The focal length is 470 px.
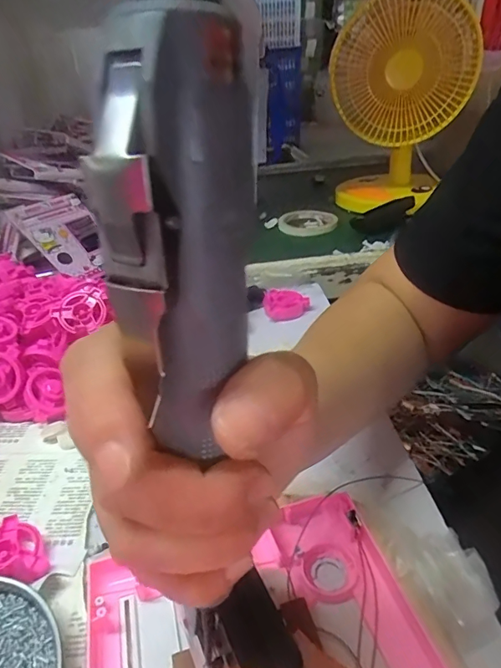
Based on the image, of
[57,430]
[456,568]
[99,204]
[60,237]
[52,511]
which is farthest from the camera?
[99,204]

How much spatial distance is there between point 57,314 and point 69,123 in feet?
1.503

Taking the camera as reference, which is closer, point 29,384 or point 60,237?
point 29,384

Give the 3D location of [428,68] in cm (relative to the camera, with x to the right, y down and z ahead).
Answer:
(26.8, -40.0, 71.2)

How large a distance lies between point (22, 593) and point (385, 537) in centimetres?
22.1

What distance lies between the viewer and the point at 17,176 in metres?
0.723

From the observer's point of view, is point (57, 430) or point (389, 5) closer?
point (57, 430)

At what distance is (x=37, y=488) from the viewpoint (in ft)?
1.204

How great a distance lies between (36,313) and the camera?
48.8 cm

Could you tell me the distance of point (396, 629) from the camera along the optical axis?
0.783 feet

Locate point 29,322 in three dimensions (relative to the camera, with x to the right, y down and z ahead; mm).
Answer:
(-232, -12, 482)

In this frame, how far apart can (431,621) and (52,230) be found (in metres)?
0.634

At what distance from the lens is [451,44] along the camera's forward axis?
692 millimetres

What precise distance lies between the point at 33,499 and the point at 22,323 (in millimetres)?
201

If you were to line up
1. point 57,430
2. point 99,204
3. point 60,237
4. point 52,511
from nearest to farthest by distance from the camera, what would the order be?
point 52,511
point 57,430
point 60,237
point 99,204

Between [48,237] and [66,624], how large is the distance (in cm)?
51.4

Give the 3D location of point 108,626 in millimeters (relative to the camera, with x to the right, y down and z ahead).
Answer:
(-76, 155, 247)

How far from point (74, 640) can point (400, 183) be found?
862 millimetres

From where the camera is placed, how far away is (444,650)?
0.228 metres

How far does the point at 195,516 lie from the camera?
131 mm

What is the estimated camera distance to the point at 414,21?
684mm

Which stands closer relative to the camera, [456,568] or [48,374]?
[456,568]

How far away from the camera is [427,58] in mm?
706
